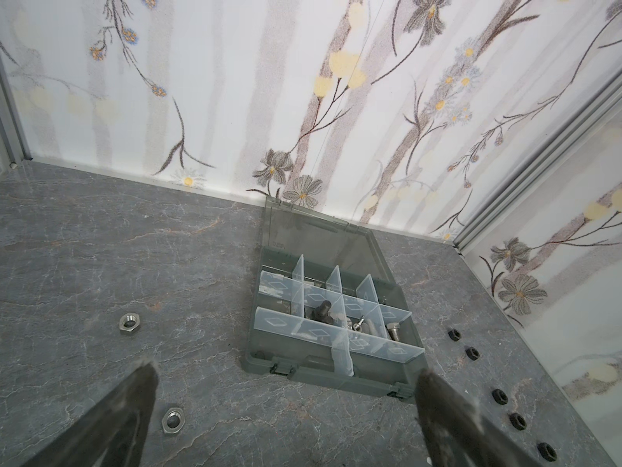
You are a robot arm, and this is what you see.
To be level with the silver nut at pixel 130,320, the gripper must still advance 20.9 cm.
Measured against the claw, the silver nut at pixel 130,320 lies left.
